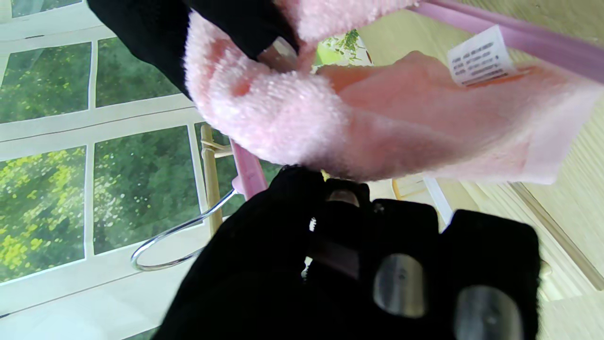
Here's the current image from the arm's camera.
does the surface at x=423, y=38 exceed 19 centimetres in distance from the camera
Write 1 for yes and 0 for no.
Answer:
1
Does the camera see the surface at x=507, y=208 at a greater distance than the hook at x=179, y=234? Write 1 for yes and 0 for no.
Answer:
0
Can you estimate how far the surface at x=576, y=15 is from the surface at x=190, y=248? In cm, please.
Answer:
53.6 centimetres.
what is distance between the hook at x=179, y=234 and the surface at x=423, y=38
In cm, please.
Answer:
48.7 centimetres.
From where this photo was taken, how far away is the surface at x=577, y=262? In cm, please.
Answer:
24.4 centimetres.
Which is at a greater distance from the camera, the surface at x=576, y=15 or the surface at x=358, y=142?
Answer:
The surface at x=576, y=15.
